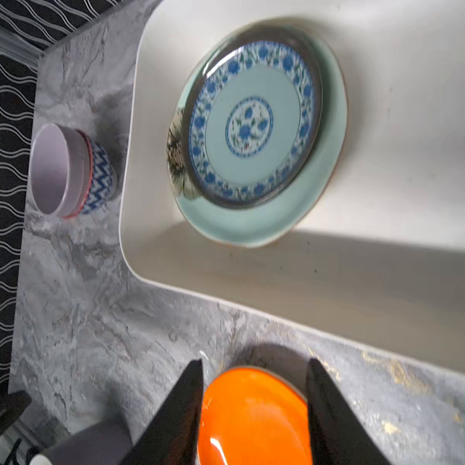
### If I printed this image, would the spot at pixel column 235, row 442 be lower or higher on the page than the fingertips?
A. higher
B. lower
B.

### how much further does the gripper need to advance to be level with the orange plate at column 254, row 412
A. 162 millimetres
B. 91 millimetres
B.

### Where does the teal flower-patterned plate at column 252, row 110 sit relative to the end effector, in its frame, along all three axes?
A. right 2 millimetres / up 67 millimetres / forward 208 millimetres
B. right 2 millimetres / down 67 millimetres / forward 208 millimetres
A.

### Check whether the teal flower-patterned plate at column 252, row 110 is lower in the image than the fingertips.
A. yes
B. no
B.

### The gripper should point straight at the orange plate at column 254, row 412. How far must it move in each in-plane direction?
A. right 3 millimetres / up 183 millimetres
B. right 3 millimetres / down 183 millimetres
B.

